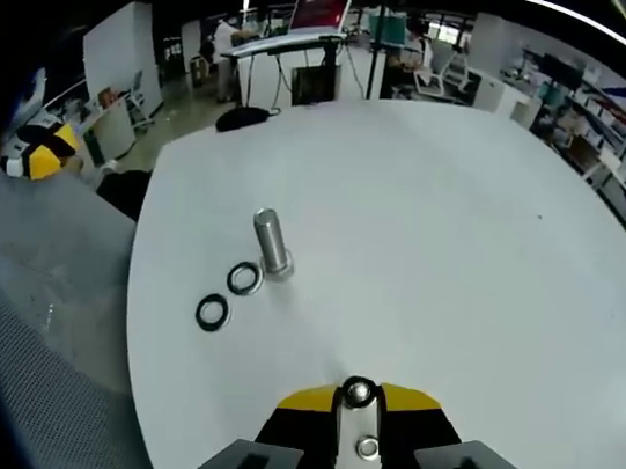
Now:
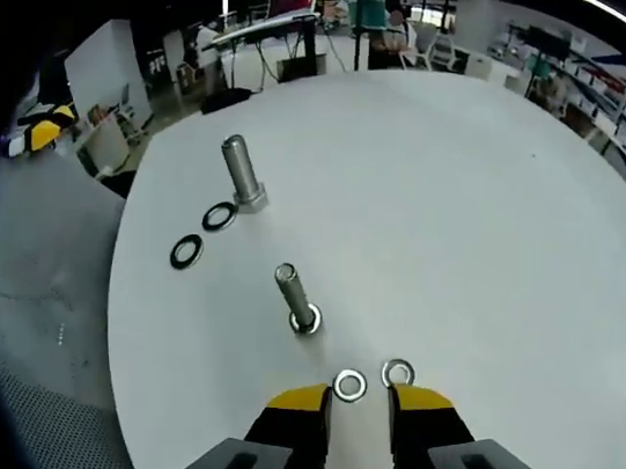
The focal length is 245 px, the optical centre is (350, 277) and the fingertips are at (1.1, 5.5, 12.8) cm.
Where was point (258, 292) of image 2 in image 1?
[289, 367]
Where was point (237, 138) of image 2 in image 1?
[270, 214]
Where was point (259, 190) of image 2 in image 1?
[287, 259]
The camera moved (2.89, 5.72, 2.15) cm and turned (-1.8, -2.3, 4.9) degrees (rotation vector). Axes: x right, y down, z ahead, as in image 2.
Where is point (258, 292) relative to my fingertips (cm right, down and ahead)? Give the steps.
Match in image 1: (289, 367)
Lens distortion: too large to triangulate
Depth by eye ≈ 15.8 cm
Right of the camera ≈ -6.2 cm
Down from the camera ≈ 1.0 cm
Offset = (right, down, depth) - fingertips = (-6.2, 1.0, 15.8) - (1.1, 5.5, 12.8) = (-7.3, -4.5, 3.0) cm
Between the fingers? no
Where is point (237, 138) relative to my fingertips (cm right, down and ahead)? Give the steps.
Match in image 1: (270, 214)
Lens distortion: too large to triangulate
Depth by eye ≈ 14.4 cm
Right of the camera ≈ -8.2 cm
Down from the camera ≈ -10.1 cm
Offset = (right, down, depth) - fingertips = (-8.2, -10.1, 14.4) - (1.1, 5.5, 12.8) = (-9.3, -15.6, 1.6) cm
Between the fingers? no
